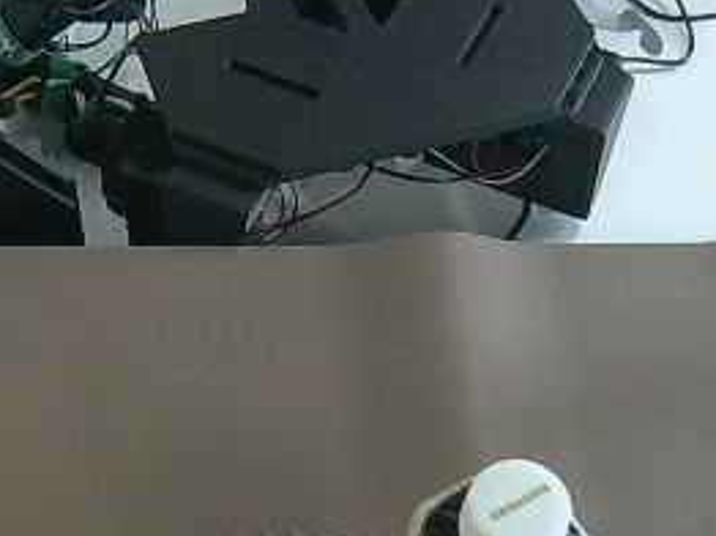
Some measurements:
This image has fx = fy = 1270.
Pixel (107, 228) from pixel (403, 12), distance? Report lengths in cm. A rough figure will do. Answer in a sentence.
The Euclidean distance from pixel (107, 228) to pixel (403, 12) measures 21 centimetres.

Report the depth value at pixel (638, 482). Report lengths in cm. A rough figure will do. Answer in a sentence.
Along the camera's viewing axis, pixel (638, 482) is 60 centimetres out.

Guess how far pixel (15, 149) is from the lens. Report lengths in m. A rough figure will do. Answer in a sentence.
The camera is separated from pixel (15, 149) by 0.63 metres.

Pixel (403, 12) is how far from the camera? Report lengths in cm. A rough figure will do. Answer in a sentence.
Seen from the camera, pixel (403, 12) lies at a depth of 72 centimetres.

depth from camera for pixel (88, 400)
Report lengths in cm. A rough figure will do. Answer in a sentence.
The z-distance from the camera to pixel (88, 400) is 60 centimetres.

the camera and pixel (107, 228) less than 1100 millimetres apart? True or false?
true

